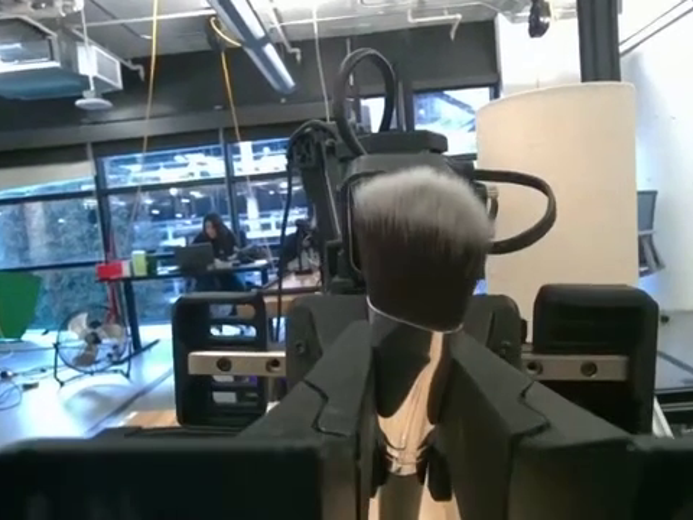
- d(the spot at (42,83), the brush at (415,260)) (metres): 5.1
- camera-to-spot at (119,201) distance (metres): 4.7
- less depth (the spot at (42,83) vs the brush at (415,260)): brush at (415,260)
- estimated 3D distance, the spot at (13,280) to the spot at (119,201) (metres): 1.2
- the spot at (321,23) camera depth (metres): 4.1
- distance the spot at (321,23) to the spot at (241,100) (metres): 1.0
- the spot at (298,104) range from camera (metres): 4.5
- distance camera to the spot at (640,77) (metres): 3.6
